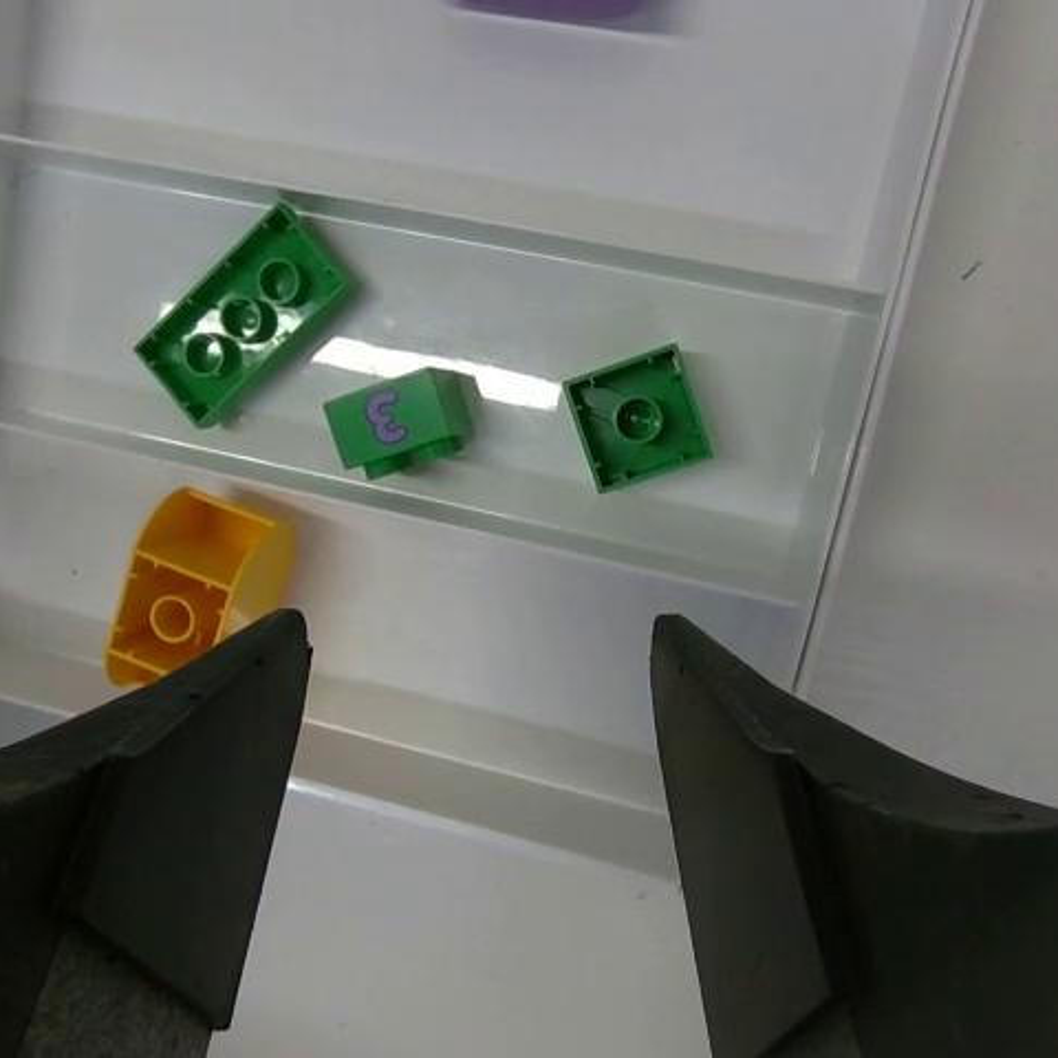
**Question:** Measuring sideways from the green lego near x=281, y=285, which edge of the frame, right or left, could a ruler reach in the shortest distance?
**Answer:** left

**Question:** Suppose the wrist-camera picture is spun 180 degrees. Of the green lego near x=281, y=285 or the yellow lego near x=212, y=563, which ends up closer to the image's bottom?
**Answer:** the green lego

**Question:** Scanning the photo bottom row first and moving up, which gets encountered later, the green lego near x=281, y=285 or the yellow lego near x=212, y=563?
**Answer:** the green lego

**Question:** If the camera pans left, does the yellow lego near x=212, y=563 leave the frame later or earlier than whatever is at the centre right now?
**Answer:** later

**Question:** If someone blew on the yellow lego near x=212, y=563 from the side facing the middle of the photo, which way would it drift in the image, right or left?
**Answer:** left

